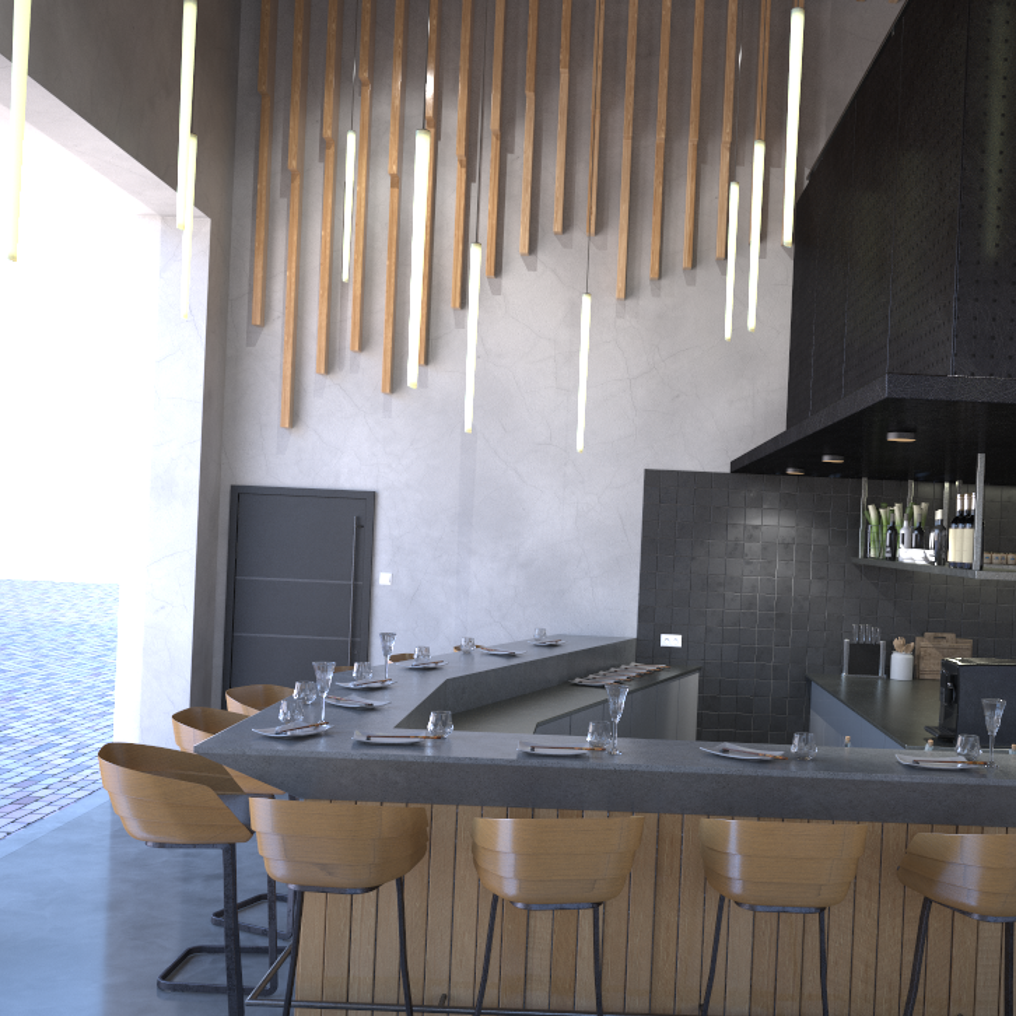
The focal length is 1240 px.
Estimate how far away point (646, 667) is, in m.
8.48
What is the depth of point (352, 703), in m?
4.99
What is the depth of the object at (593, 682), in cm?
744.3
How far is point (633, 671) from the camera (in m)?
8.08
